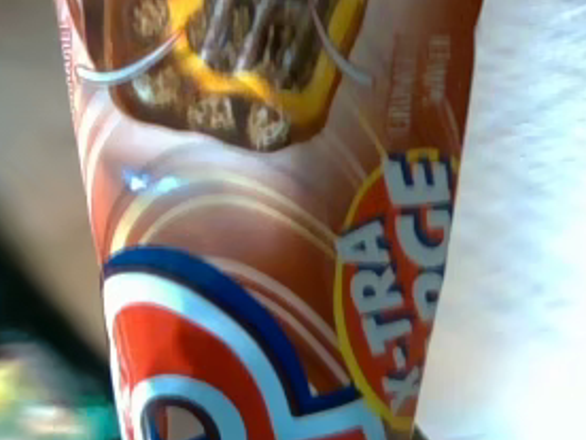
Compared to the point at (472,415), how much farther from the lens is the point at (15,69) (centimetres)? Format: JSON
=> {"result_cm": 10.4}
Report the depth value at the point at (317,162). Use centimetres. Format: JSON
=> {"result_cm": 6.4}
If I'm looking through this camera, how far away is the point at (366,202) (centimetres)? Format: JSON
=> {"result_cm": 6.6}
Distance of the point at (209,207) relative to the point at (240,58) (centimetres)? Format: JSON
=> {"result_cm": 1.4}
Now find how far the point at (366,202) is from the point at (268,139). Use centimetres. Format: JSON
=> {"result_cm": 1.1}
